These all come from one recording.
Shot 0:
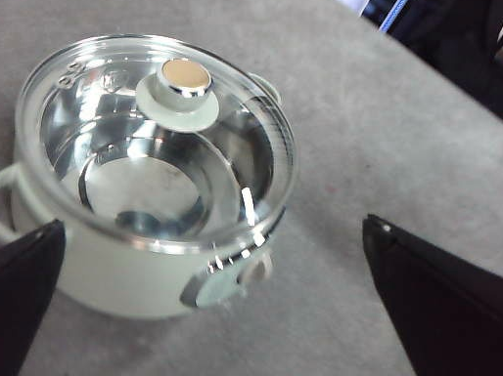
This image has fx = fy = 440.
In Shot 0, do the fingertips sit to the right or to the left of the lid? right
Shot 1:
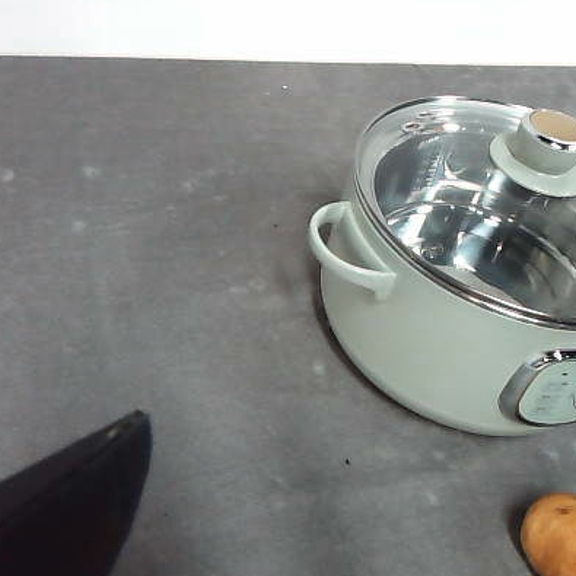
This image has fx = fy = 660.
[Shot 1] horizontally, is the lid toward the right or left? right
